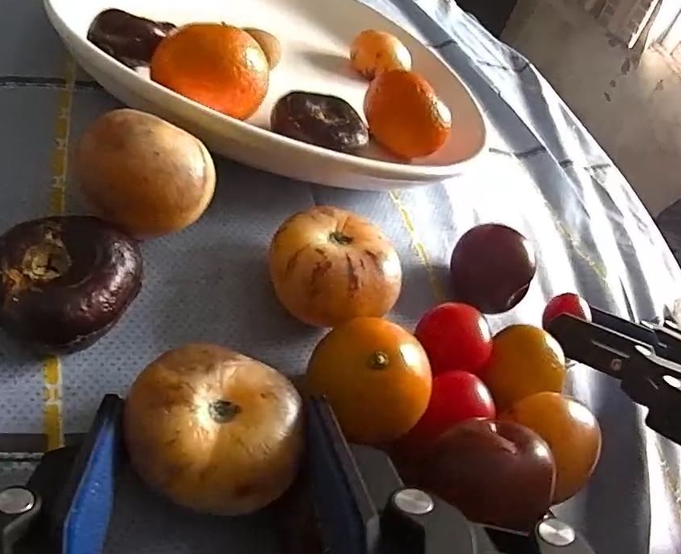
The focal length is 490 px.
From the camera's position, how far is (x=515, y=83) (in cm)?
50.2

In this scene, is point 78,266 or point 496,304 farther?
point 496,304

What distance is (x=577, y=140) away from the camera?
18.35 inches

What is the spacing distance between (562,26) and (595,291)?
60.57 inches

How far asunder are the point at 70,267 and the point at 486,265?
16.1 centimetres

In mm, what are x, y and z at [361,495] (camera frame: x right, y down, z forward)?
(5, 38, 81)

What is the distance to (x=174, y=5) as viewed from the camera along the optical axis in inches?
10.60

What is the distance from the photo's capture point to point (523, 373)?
17.1cm

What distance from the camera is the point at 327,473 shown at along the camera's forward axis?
9.5 centimetres

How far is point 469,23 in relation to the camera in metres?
0.581

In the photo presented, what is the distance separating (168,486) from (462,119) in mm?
260

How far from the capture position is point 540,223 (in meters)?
0.318

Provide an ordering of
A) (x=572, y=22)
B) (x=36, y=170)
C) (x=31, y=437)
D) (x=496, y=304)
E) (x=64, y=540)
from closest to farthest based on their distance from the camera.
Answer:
(x=64, y=540) < (x=31, y=437) < (x=36, y=170) < (x=496, y=304) < (x=572, y=22)

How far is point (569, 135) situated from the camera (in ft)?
1.502

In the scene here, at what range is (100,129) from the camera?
126 millimetres

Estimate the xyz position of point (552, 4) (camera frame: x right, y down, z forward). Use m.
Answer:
(0.794, -0.912, 1.419)

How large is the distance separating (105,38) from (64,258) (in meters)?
0.104

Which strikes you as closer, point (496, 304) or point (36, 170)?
point (36, 170)

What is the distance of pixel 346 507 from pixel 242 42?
160 mm

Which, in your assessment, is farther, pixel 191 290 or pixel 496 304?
pixel 496 304

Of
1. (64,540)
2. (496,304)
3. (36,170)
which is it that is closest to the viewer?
(64,540)

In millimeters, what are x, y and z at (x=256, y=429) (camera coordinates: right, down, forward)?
(-18, 34, 104)

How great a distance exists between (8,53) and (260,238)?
16.1 centimetres
